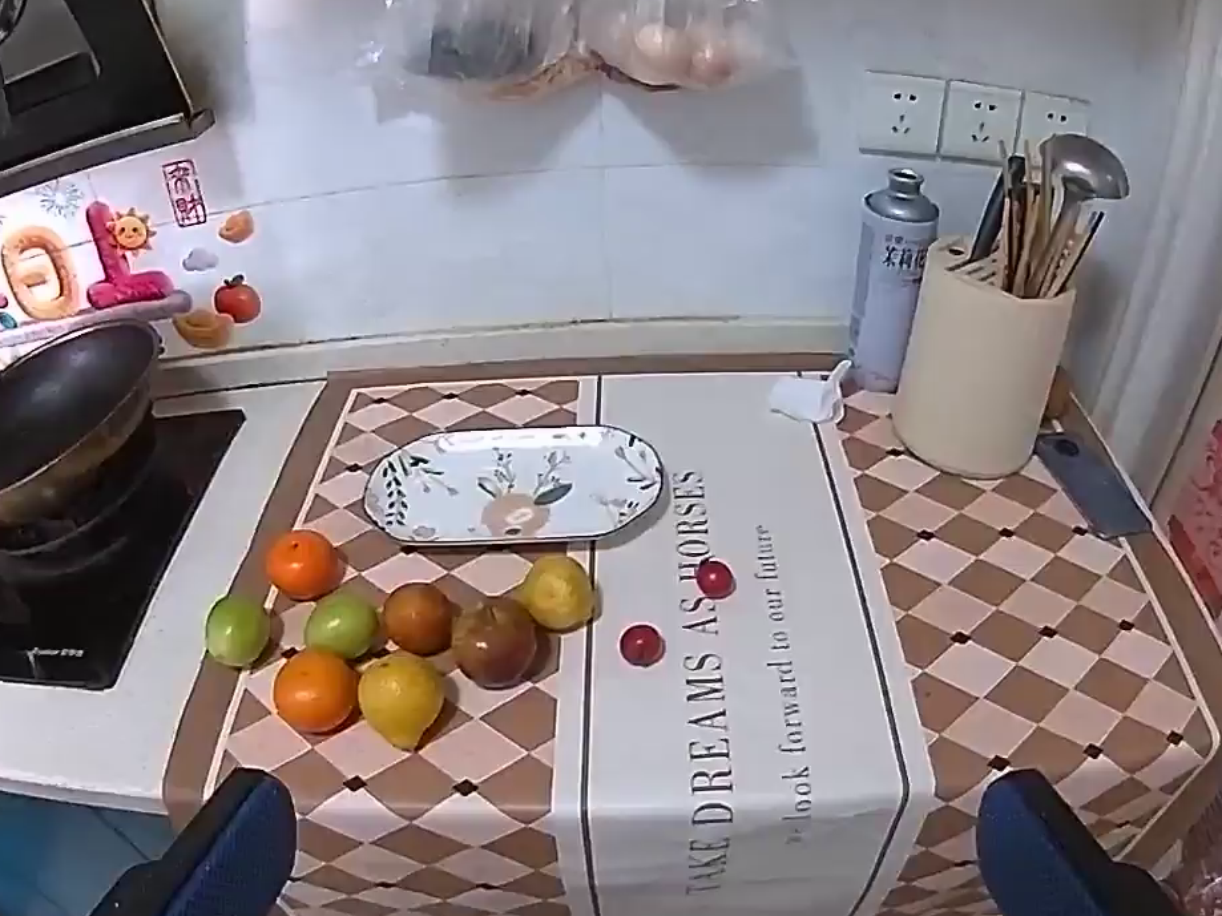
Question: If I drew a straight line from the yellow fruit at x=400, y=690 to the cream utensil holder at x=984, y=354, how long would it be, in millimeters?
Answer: roughly 568 mm

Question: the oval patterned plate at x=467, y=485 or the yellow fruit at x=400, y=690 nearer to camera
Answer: the yellow fruit

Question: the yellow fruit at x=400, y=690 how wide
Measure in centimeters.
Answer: roughly 6.2 cm

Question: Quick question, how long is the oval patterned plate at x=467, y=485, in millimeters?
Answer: roughly 283 mm

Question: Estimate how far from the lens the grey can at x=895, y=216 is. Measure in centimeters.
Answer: roughly 74.8 cm

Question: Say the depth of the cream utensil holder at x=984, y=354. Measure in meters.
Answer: roughly 0.684 m

